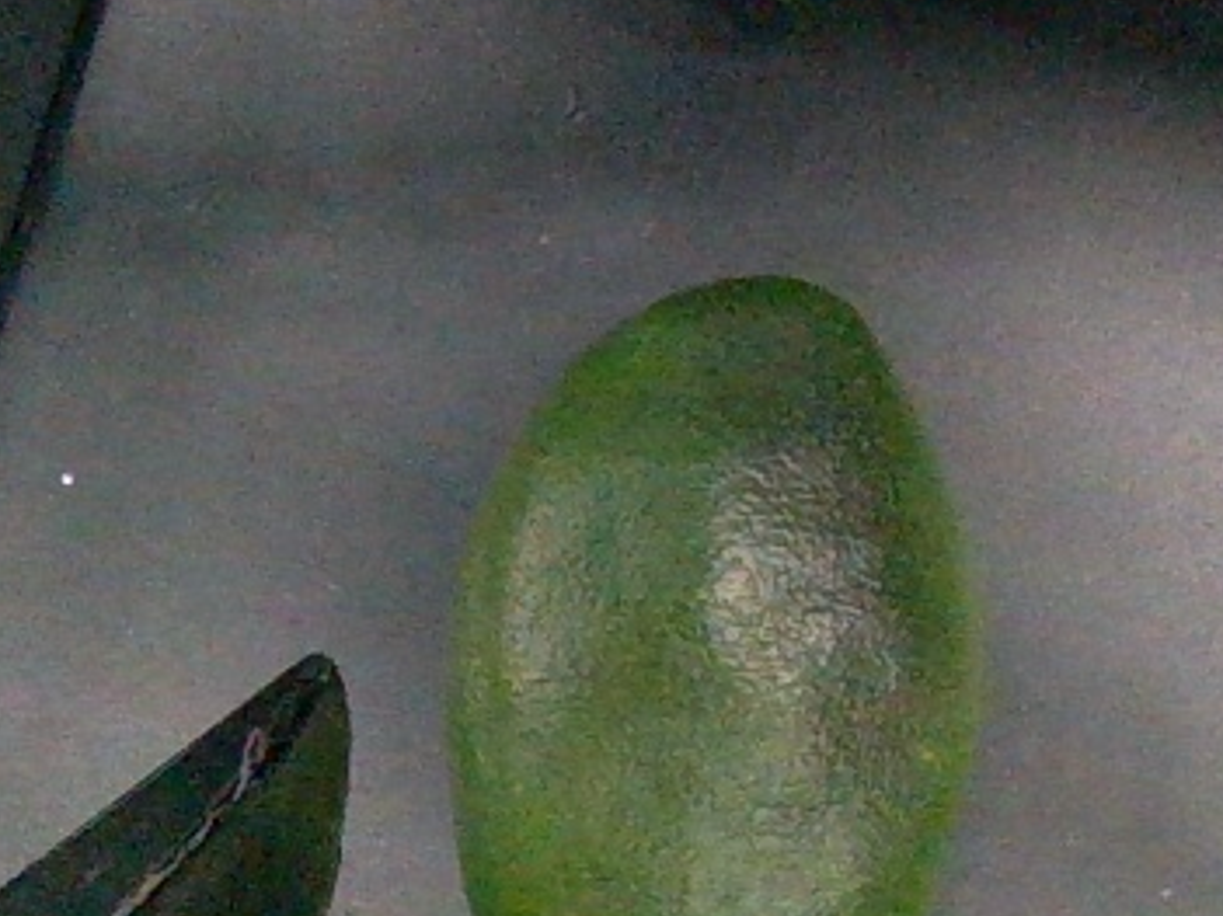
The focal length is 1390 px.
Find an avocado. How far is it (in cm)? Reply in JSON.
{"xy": [716, 743], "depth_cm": 12.7}
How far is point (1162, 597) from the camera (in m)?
0.178
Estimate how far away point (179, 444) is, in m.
0.194
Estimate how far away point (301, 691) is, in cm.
9.2
